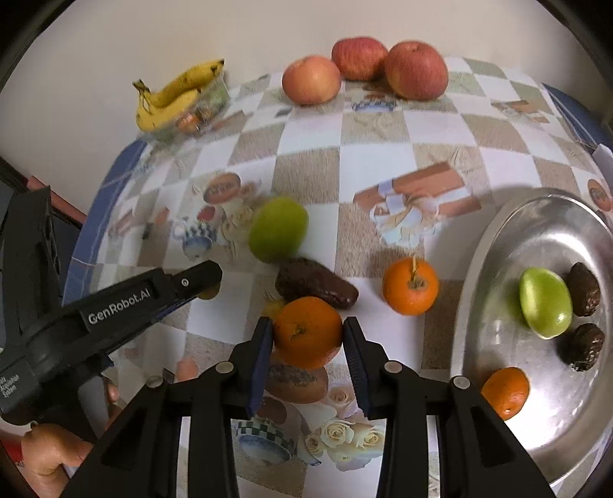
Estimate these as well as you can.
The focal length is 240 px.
### Estimate depth: pixel (220, 179). Reply in plain English.
That's 24.6 centimetres.

### What's the straight distance from pixel (289, 218) over to pixel (132, 261)? Reply in plain English.
Roughly 25.8 centimetres.

### How far is pixel (150, 264) to pixel (168, 111)? Reply in plain English.
Looks like 25.9 centimetres.

### What's the range from the camera to pixel (420, 144)? Reply in plain English.
The depth is 17.4 centimetres.

### i need the depth for pixel (150, 264)
Reply in plain English.
Pixel (150, 264) sits about 24.8 centimetres away.

### Are the camera and pixel (132, 261) separated by more than 11 centimetres?
yep

